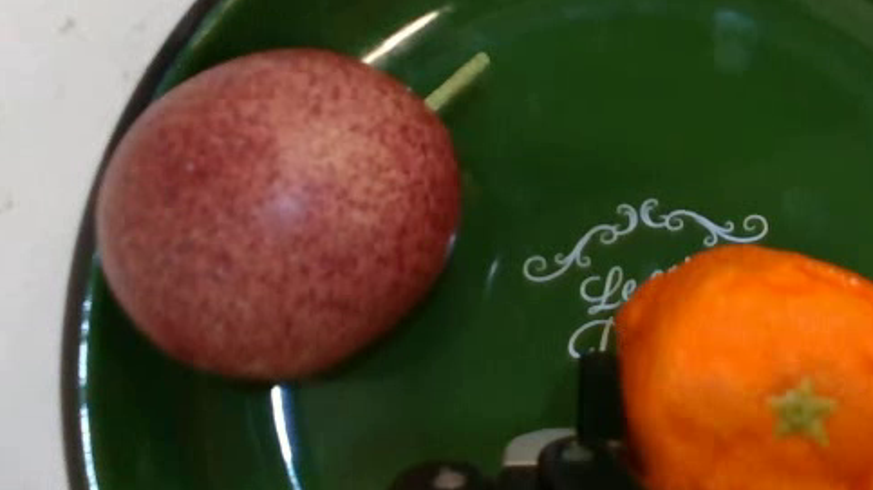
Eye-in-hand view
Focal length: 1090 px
Spin the picture half a turn in its own plane. Which side of the speckled red fruit at x=277, y=207 is the orange at x=799, y=405 on then, left or right? Answer in JSON.

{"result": "left"}

If paint floods the photo upward from the bottom, does the orange at x=799, y=405 stay clear of it longer than the speckled red fruit at x=277, y=207? Answer in JSON.

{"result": "no"}

Turning the camera which way, left or right, would fail to move the green plate at x=763, y=26 toward the centre of the frame? Answer in JSON.

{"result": "left"}

If the robot collected items in top-down order as shown in the photo, which of the speckled red fruit at x=277, y=207 or the orange at x=799, y=405 would be collected earlier? Answer in JSON.

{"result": "the speckled red fruit"}

Does the orange at x=799, y=405 appear somewhere other than right of the photo's centre? Answer in JSON.

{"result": "no"}

Would tapping the speckled red fruit at x=277, y=207 from the right move it closer to the middle of the image? Answer in JSON.

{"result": "no"}

